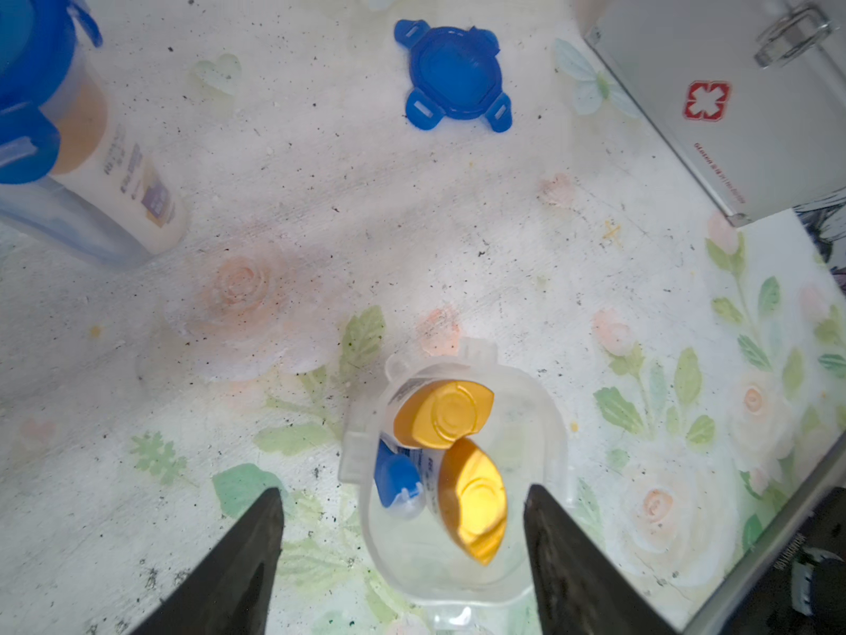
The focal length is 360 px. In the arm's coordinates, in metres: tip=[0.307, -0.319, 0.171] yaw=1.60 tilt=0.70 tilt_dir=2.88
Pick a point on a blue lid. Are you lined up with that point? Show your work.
Blue lid: pixel (452, 56)
Spot straight below the gripper: (354, 433)
Gap right in the image ≈ 0.082 m
Gap up in the image ≈ 0.306 m
Image right, in the arm's axes = (cos(yaw), sin(yaw)) = (cos(1.60), sin(1.60)) = (-0.029, 1.000)
Image up, in the arm's axes = (-sin(yaw), cos(yaw)) = (-1.000, -0.029)
Move = gap right × image right + gap up × image up = 0.082 × (-0.029, 1.000) + 0.306 × (-1.000, -0.029) = (-0.308, 0.073) m
Target = tip + move = (0.307, -0.319) + (-0.308, 0.073) = (-0.001, -0.246) m
Length of the move = √((-0.308)² + 0.073²) = 0.317 m
Lined up (within 0.02 m)? 0.317 ≥ 0.02, so no
